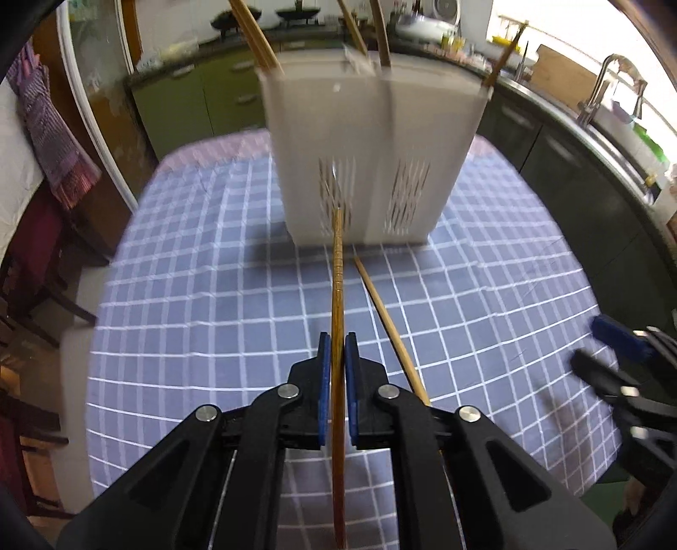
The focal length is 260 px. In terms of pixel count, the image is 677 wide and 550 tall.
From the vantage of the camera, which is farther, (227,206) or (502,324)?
(227,206)

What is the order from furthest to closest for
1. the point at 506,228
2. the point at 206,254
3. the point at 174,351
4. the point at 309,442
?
the point at 506,228
the point at 206,254
the point at 174,351
the point at 309,442

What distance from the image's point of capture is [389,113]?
12.9cm

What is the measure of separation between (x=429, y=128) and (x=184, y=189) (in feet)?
1.01

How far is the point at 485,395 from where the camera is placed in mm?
170

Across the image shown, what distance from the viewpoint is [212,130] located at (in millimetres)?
1309

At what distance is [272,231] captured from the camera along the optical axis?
0.25 m

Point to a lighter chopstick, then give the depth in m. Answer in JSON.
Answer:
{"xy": [389, 325], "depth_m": 0.201}

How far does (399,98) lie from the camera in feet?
0.39

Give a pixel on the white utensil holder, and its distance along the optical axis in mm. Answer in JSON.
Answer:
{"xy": [372, 148], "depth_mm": 152}

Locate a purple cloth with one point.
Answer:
(46, 127)

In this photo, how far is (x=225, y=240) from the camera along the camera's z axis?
246 millimetres

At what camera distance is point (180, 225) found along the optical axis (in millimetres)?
259

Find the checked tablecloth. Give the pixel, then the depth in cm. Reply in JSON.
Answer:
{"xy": [211, 275], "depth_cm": 22.4}

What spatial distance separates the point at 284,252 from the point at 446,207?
19.0 centimetres

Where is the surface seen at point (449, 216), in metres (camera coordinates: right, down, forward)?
(0.129, -0.069, 0.270)

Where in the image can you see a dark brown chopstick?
(338, 270)

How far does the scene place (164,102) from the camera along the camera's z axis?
0.98 m

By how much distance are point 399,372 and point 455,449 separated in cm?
12.6

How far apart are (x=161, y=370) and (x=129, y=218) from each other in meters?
1.21

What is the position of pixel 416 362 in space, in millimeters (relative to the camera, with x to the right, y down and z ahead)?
(62, 66, 187)

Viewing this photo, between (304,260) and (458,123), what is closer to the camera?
(458,123)
